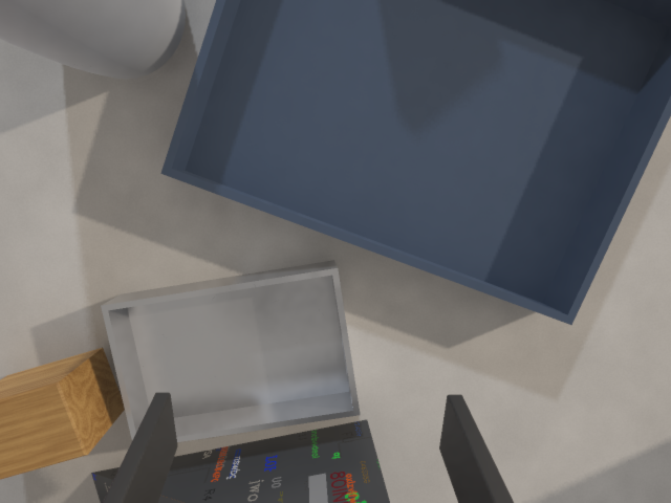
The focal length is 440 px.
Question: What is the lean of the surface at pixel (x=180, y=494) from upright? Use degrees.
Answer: 0 degrees

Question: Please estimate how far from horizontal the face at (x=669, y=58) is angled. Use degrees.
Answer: 90 degrees

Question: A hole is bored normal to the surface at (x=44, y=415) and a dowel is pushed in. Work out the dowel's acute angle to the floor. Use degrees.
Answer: 90 degrees

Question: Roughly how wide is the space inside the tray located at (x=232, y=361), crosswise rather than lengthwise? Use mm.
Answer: 66 mm

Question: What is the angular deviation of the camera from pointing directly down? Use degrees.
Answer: 9 degrees

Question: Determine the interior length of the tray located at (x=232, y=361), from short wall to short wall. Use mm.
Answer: 104 mm

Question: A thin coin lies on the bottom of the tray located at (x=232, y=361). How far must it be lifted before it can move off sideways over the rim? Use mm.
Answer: 20 mm

